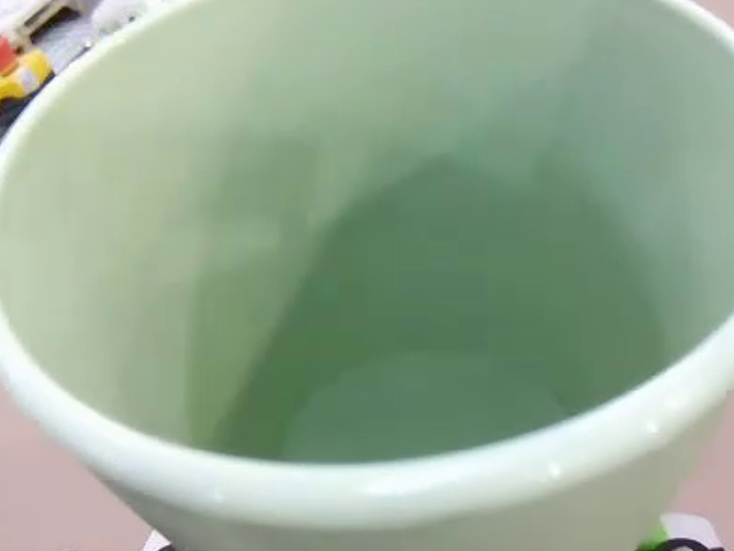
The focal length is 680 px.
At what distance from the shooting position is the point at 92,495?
0.817 feet

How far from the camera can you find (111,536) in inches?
9.28

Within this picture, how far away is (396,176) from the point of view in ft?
0.411

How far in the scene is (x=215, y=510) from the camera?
47 mm

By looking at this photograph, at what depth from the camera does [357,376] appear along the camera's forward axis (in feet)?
0.498

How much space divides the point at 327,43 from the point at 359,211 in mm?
34

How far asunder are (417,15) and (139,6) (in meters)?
0.759

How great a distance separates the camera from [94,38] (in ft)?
2.551

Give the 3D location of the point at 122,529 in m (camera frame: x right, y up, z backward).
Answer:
(-0.095, -0.097, -0.237)

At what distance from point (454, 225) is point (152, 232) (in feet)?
0.187

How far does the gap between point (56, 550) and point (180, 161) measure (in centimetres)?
20.1

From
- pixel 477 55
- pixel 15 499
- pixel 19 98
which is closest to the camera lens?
pixel 477 55

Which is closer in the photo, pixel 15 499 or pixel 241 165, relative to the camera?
pixel 241 165

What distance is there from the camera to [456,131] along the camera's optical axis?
4.64 inches

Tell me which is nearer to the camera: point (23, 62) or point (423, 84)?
point (423, 84)

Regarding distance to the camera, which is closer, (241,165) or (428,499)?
(428,499)

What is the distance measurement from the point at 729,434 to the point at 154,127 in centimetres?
22.5

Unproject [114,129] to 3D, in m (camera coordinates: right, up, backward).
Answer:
(-0.037, 0.021, -0.094)

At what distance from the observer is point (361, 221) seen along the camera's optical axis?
5.15 inches

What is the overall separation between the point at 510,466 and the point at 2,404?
1.010 feet

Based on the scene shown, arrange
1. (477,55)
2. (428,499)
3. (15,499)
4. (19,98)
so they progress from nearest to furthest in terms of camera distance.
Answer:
(428,499), (477,55), (15,499), (19,98)

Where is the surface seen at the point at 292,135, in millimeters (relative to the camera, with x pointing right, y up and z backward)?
(-13, 24, -117)

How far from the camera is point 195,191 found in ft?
0.361
